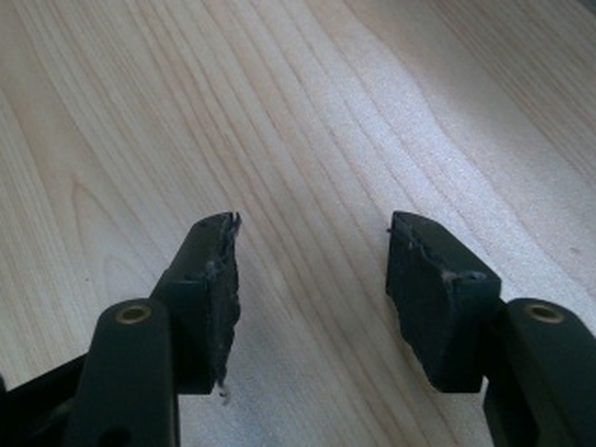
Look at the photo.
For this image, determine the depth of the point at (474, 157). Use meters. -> About 0.115 m
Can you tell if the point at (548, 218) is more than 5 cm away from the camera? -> Yes
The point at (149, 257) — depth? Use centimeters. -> About 13.2 cm
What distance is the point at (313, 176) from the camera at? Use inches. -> About 4.9 in
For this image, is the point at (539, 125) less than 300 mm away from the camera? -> Yes
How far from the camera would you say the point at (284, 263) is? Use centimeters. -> About 12.2 cm
